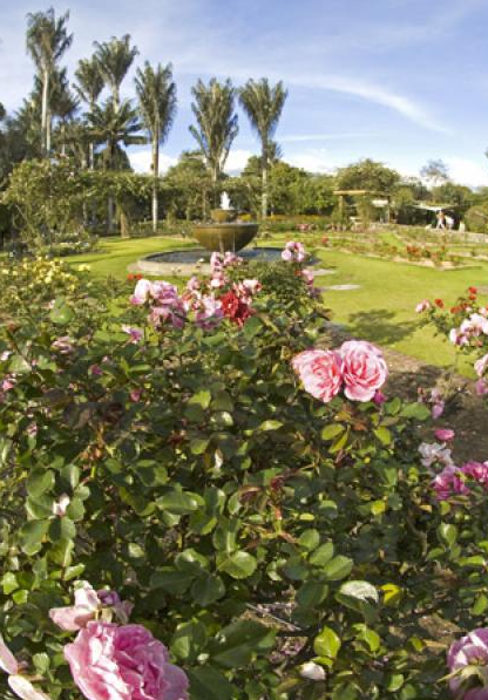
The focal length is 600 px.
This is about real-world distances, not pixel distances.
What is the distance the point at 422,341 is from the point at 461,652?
8.27 m

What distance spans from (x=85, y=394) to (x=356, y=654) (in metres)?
0.82

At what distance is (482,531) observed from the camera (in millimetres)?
2078

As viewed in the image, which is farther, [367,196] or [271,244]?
[367,196]

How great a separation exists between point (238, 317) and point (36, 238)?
56.6 ft

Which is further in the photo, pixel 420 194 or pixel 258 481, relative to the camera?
pixel 420 194

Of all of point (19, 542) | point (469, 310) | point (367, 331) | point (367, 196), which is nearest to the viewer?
point (19, 542)

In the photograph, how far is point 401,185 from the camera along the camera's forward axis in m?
52.6

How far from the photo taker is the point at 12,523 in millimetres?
1668

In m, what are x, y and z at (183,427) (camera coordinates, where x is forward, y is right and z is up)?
(1.50, -0.15, -0.19)

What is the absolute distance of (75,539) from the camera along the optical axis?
56.1 inches

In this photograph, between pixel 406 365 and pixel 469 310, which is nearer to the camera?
pixel 469 310

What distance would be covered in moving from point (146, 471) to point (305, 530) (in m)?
0.36

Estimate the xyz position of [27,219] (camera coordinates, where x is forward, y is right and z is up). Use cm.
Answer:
(1895, -698, 420)

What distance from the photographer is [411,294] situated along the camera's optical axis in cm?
1280

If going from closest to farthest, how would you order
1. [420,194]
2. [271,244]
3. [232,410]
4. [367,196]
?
[232,410] < [271,244] < [367,196] < [420,194]

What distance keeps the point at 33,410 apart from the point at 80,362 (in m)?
0.16

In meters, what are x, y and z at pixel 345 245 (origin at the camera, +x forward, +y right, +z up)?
(22.78, 3.86, 3.99)

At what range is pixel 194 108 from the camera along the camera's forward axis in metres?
44.0

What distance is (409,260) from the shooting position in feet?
62.3

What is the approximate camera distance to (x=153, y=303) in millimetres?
2078

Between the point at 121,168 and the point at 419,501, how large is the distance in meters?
46.5

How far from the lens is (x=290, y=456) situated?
1.65 m
